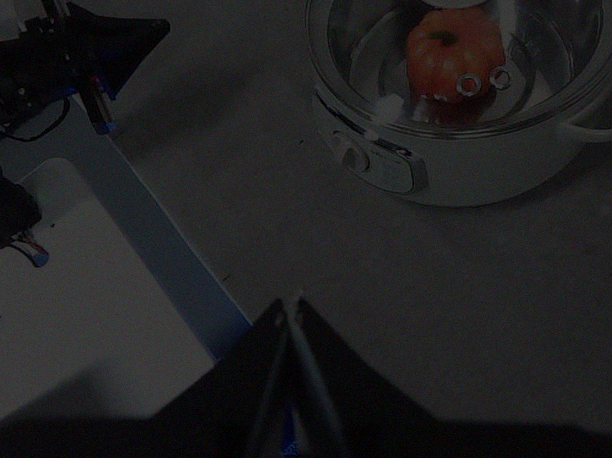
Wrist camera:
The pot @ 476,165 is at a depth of sixteen inches.
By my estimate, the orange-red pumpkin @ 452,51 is seventeen inches from the camera.
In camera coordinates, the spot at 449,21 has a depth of seventeen inches.
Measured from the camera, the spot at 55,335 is twenty-one inches away.
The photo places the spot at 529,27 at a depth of nineteen inches.
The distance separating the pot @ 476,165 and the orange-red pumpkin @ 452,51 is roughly four inches.
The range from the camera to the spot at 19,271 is twenty-two inches.
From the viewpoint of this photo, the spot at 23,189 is twenty-three inches away.
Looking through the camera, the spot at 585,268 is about eighteen inches away.
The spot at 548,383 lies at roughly seventeen inches from the camera.
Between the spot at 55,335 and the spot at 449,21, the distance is eighteen inches.
